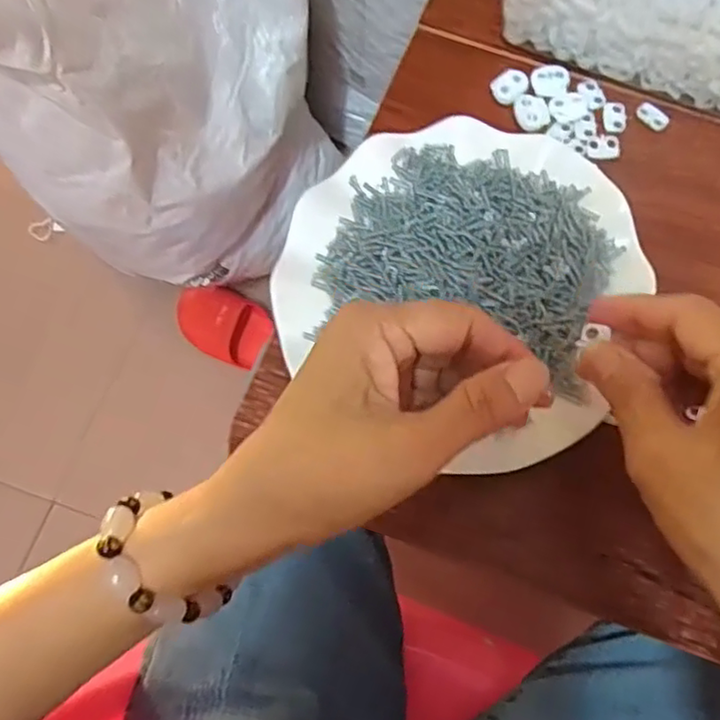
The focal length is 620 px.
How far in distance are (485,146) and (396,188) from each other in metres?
0.055

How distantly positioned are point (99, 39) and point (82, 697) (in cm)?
49.1

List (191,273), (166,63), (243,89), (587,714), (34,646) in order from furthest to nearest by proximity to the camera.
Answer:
(191,273) → (243,89) → (166,63) → (587,714) → (34,646)

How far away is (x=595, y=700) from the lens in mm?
390

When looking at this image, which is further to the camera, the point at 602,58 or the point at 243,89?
the point at 243,89

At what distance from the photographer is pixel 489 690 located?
1.549 feet

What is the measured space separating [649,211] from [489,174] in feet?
0.313

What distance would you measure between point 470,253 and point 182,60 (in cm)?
44.7

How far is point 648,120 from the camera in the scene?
350mm

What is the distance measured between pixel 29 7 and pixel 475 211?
0.391 metres

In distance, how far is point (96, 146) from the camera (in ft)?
1.887

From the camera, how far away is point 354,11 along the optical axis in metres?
0.750

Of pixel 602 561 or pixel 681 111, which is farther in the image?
pixel 681 111

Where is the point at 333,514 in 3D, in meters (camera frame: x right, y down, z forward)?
(-0.008, 0.051, 0.201)

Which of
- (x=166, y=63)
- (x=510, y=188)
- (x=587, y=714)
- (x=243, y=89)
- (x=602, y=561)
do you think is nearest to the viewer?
(x=602, y=561)

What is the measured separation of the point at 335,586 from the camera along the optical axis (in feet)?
1.428

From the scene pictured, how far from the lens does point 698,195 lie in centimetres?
33.6

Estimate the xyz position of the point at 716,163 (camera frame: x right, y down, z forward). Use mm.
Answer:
(206, -113, 339)

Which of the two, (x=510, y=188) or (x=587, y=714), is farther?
(x=587, y=714)

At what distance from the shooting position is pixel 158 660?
41.7cm

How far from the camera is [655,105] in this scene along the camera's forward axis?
35.1 cm

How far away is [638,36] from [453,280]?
0.168m

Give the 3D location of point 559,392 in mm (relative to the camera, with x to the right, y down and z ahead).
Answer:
(99, 16, 294)
